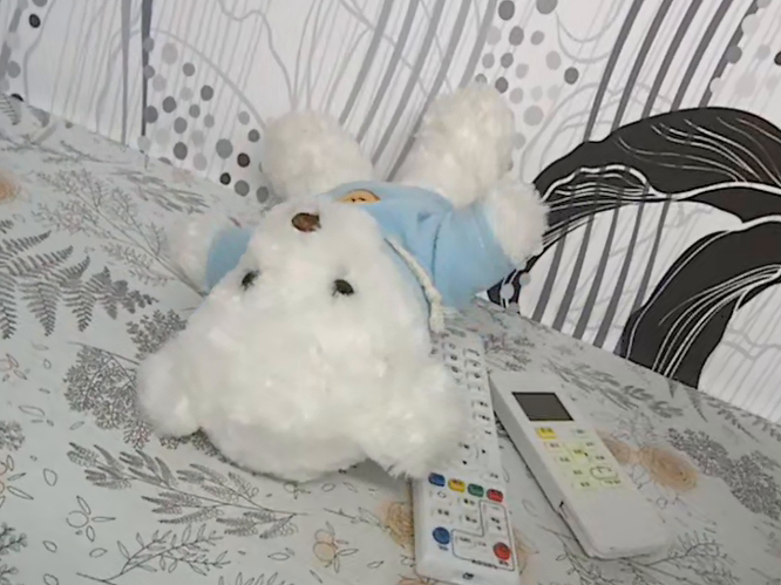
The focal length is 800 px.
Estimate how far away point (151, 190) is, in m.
0.563
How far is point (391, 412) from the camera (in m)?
0.350
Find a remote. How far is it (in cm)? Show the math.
Position in the image: (616, 521)
Endpoints: (514, 373), (638, 555)
Span in pixels = √((638 − 514)² + (555 − 373)²) = 220 px
Physical span ≈ 12.6 cm
Depth = focal length × physical span ÷ span in pixels = 800 × 12.6 ÷ 220 = 45.8 cm
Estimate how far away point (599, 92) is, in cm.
58.0
